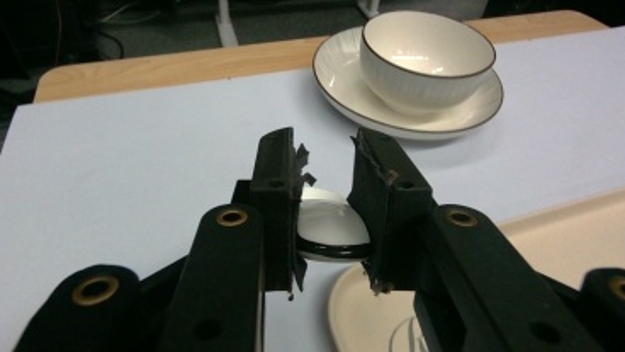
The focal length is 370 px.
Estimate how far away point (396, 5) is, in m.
2.01
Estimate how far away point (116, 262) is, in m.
0.24
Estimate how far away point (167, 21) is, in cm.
178.7
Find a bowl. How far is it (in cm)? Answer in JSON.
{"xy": [427, 55], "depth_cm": 36.6}
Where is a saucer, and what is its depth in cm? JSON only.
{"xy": [349, 94], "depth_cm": 36.4}
